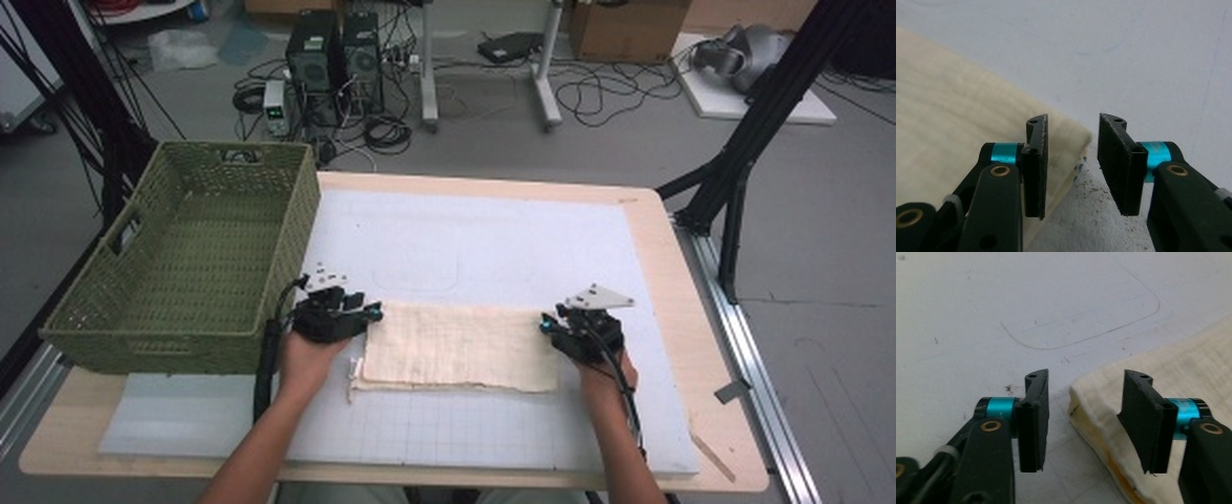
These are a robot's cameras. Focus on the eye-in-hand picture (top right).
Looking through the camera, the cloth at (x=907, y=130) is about 11.1 centimetres away.
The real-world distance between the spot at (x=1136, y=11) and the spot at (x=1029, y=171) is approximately 20.5 centimetres.
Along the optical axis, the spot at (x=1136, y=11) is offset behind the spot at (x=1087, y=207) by 10.5 centimetres.
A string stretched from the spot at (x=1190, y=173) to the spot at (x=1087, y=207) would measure 5.6 centimetres.
